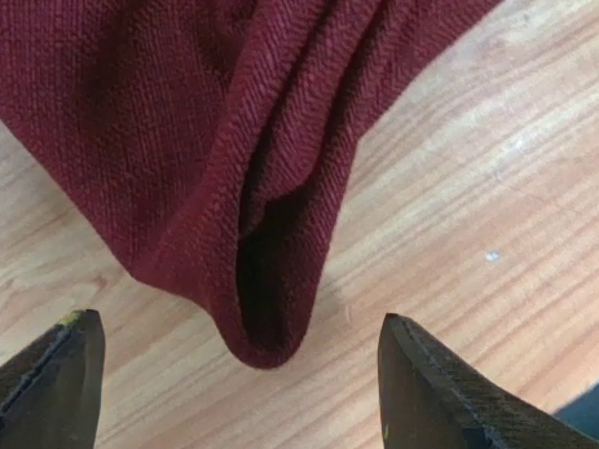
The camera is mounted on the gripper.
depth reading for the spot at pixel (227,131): 140 millimeters
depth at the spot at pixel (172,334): 168 millimeters
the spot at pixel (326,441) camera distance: 179 millimeters
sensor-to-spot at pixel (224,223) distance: 142 millimeters
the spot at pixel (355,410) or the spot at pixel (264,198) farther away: the spot at pixel (355,410)
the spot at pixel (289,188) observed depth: 150 millimeters
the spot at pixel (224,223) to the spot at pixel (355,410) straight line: 59 millimeters
